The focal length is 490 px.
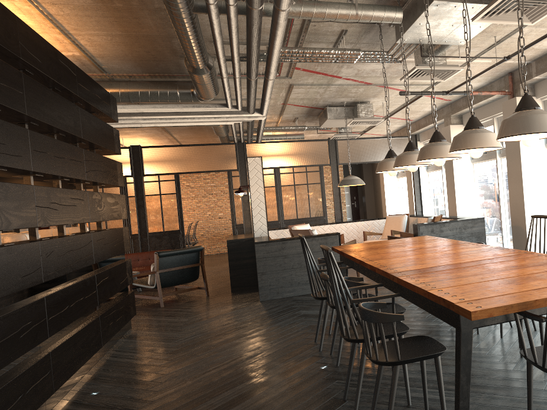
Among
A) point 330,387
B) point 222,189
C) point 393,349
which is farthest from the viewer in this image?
point 222,189

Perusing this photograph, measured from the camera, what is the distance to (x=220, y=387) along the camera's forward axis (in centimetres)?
397

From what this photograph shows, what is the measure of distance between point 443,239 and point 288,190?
769cm

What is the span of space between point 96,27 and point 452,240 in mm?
3940

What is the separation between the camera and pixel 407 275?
121 inches

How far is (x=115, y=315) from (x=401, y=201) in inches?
426

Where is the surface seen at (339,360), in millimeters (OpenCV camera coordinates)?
(503, 1233, 3941)

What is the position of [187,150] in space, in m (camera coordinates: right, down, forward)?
(-1.68, -1.13, 11.39)

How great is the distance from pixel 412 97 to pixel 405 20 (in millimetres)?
4494

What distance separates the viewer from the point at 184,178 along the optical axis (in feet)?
52.9

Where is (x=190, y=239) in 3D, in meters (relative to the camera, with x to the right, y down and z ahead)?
(-2.29, 1.02, 16.13)

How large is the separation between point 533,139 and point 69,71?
4.20 meters

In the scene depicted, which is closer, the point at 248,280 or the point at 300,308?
the point at 300,308

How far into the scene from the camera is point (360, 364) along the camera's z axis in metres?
2.96

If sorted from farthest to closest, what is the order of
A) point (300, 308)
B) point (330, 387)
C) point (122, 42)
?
point (300, 308) → point (122, 42) → point (330, 387)

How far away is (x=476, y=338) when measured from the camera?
3.96 meters

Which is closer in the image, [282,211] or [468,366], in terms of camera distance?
[468,366]

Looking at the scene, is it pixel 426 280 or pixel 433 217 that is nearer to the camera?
pixel 426 280

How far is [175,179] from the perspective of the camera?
12.4 m

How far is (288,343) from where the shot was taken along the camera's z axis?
191 inches

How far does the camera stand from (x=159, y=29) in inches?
212

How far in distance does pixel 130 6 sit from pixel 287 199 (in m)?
8.03

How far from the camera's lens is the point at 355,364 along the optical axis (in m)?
3.89
